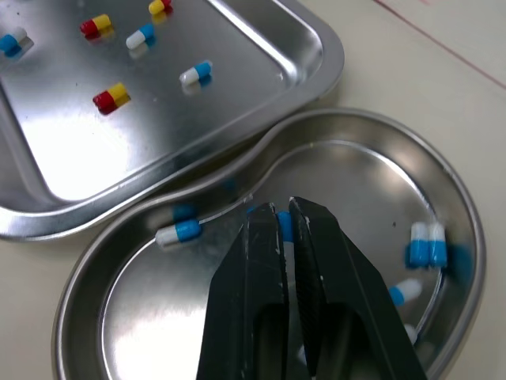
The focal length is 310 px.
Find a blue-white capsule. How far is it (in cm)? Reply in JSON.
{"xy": [199, 71], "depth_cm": 19.3}
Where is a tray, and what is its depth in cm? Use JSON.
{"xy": [76, 164], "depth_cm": 16.4}
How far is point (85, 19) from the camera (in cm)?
22.7
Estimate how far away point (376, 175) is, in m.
0.16
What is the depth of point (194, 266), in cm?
13.6
